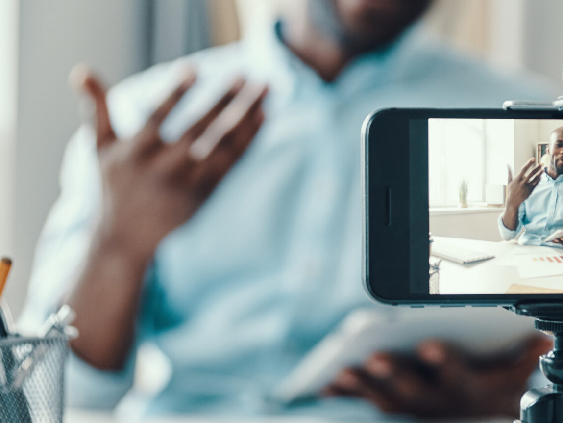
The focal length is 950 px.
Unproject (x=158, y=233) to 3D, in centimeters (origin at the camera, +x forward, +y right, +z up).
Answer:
(149, -19, -3)

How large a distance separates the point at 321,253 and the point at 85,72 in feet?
2.28

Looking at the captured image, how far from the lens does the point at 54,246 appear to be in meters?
1.68

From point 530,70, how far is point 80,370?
1054 millimetres

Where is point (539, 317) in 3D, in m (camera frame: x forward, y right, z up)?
(0.42, 0.12, -0.05)

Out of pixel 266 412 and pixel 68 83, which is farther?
pixel 68 83

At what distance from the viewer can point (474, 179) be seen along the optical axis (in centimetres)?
41

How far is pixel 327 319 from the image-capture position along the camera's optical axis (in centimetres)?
179

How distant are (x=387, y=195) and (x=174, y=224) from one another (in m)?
1.09

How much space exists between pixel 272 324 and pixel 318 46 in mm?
575

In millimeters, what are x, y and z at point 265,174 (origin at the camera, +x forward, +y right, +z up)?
(1898, -30, 73)

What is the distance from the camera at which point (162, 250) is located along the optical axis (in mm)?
1764

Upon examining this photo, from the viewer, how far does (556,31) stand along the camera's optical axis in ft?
6.43

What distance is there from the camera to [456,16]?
1.87 m

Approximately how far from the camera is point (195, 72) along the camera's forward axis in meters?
1.52

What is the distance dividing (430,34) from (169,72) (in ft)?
1.75

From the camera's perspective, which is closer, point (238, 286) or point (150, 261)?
point (150, 261)

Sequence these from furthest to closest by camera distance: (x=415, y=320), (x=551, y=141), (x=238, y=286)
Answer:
(x=238, y=286) > (x=415, y=320) > (x=551, y=141)

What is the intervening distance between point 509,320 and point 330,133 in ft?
2.04

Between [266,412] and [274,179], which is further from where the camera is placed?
[274,179]

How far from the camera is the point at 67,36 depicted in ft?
6.10

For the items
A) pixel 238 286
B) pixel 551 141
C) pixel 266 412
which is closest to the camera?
pixel 551 141

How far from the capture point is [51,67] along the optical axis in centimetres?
183
